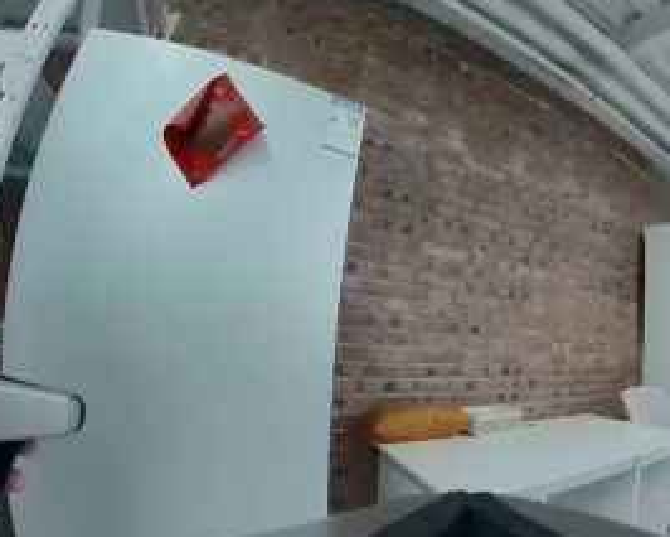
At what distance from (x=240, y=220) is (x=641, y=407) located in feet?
6.328

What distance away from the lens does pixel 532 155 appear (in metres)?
1.675

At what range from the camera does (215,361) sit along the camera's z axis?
610 millimetres

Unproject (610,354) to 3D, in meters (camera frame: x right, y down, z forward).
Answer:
(1.519, 0.475, 1.703)

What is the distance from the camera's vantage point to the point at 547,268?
63.82 inches

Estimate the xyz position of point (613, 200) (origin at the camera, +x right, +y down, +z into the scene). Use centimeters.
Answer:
(162.4, -46.1, 185.6)

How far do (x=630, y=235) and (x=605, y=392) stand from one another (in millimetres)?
1028

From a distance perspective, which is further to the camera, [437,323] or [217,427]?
[437,323]

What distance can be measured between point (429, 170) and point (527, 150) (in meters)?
0.612

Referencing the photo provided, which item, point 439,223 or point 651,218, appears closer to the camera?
point 439,223

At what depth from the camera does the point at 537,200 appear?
5.415ft

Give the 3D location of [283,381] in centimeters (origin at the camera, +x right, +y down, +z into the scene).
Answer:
(-9.0, 18.4, 63.4)

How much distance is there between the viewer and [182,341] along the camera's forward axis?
601 mm

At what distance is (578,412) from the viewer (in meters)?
1.582

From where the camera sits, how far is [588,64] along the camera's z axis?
1.516m

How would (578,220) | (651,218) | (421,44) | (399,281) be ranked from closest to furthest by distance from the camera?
(399,281) → (421,44) → (578,220) → (651,218)

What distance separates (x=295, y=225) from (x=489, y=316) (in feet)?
3.648

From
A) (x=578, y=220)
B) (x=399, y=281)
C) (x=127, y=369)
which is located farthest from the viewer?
(x=578, y=220)

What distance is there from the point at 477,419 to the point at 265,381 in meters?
0.916

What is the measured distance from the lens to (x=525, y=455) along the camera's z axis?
0.981 meters

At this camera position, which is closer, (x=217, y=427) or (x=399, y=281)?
(x=217, y=427)

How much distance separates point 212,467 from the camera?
58.9 centimetres

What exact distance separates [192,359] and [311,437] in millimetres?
232
